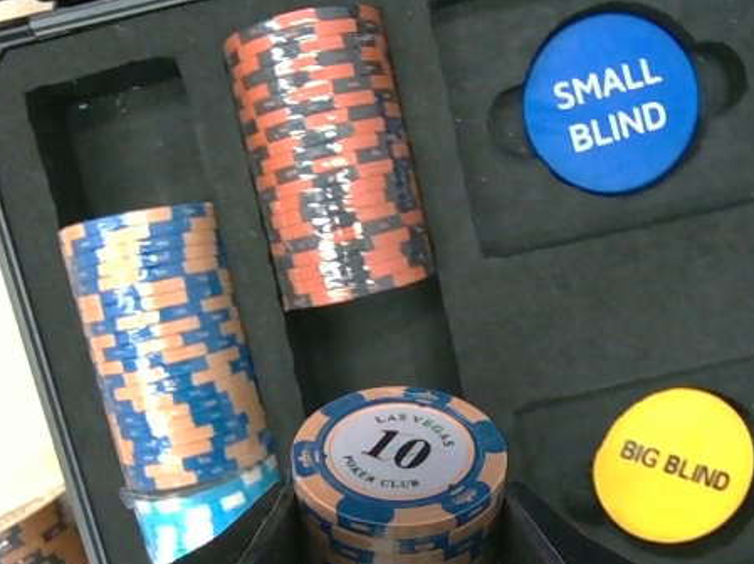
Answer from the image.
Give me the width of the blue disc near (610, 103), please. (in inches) 1.9 in
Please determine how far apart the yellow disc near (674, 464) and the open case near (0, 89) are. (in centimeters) 20.9 cm
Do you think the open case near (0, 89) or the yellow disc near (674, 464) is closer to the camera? the open case
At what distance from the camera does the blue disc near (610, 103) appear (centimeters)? 20.0 cm
